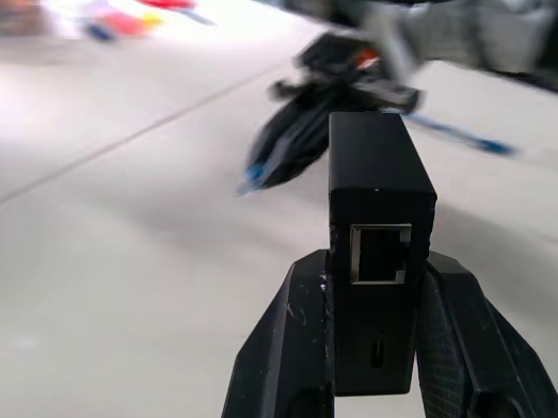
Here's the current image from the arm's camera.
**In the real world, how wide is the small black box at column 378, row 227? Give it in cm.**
1.9 centimetres

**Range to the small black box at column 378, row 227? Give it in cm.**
8.1 centimetres.

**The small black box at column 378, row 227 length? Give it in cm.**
Probably 7.1 centimetres.

